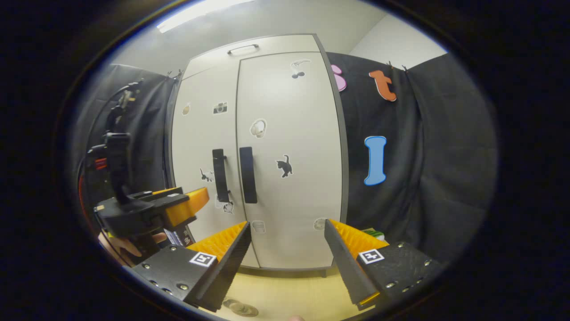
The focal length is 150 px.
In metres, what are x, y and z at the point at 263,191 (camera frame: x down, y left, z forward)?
(0.074, 0.053, 0.339)

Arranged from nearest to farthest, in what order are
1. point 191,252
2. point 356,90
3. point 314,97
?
point 191,252, point 314,97, point 356,90

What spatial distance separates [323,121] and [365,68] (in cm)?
78.2

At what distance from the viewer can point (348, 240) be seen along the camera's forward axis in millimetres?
95

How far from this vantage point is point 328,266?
355 millimetres

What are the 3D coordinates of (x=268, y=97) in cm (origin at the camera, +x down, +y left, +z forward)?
(-18.8, 4.1, 31.8)

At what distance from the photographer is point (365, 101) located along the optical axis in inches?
25.38

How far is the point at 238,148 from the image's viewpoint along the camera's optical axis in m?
0.333

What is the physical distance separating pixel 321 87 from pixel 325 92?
0.066 feet

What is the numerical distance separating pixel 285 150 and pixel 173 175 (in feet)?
1.208

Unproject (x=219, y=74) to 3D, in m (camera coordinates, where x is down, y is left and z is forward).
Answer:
(-0.311, 0.202, 0.316)

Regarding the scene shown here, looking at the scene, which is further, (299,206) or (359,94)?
(359,94)

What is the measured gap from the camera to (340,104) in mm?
304

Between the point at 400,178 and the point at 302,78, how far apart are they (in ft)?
2.826

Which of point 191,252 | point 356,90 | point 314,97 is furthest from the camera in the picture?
point 356,90

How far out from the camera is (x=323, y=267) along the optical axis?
35.7cm

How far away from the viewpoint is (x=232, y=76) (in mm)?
315

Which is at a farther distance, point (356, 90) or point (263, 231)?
point (356, 90)

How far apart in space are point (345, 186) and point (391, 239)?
103.5 cm

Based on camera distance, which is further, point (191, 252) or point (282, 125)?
point (282, 125)

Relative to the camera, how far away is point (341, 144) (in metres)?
0.313

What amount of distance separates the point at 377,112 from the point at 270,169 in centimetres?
74.7

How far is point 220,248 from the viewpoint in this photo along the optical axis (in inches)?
3.31
